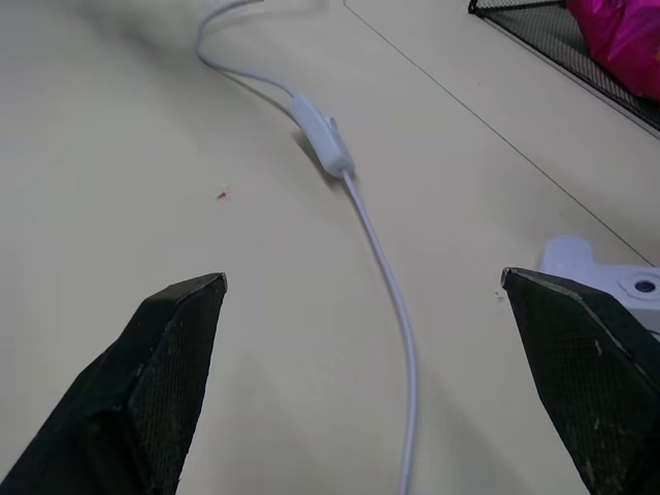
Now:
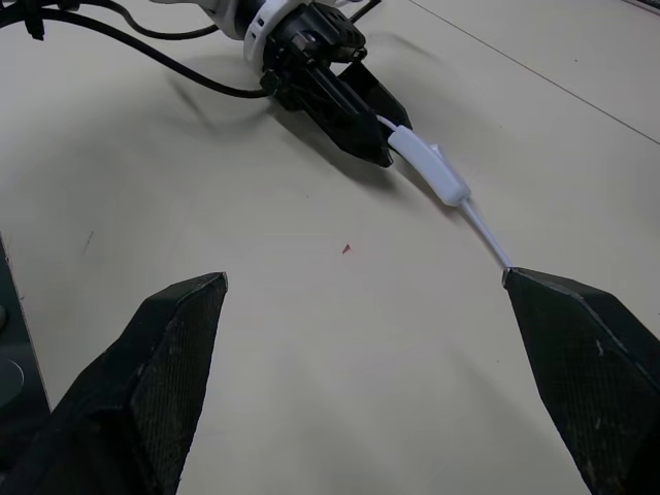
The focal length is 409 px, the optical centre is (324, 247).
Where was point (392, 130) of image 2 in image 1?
[290, 97]
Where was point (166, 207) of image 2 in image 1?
[45, 136]
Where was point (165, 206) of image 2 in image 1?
[45, 135]
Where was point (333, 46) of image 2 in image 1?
moved
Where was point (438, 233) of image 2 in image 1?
[317, 203]
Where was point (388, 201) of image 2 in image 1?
[276, 168]
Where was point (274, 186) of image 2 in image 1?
[167, 136]
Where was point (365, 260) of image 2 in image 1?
[237, 215]
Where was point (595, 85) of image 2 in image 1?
[498, 109]
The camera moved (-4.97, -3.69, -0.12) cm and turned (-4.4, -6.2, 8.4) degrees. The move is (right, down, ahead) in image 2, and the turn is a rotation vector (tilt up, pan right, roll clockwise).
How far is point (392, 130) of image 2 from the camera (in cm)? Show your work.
In image 1: (290, 97)
Lens distortion: small
Without the rotation = (290, 97) rotated by (4.4, 6.2, -8.4) degrees = (309, 65)
Parallax in x = 309 - 392 = -83 px
Pixels from centre = 309 - 324 = -15 px
Depth = (focal length * move right - pixels from centre * move ahead) / parallax = (409 * (-4.97) - (-15) * (-0.12)) / (-83) = (-2032.73 - 1.8) / (-83) = -2034.53 / (-83) = 24.5 cm
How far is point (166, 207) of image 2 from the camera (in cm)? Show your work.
In image 1: (45, 136)
Lens distortion: small
Without the rotation = (45, 136) rotated by (4.4, 6.2, -8.4) degrees = (86, 148)
Parallax in x = 86 - 166 = -80 px
Pixels from centre = 86 - 324 = -238 px
Depth = (focal length * move right - pixels from centre * move ahead) / parallax = (409 * (-4.97) - (-238) * (-0.12)) / (-80) = (-2032.73 - 28.56) / (-80) = -2061.29 / (-80) = 25.8 cm
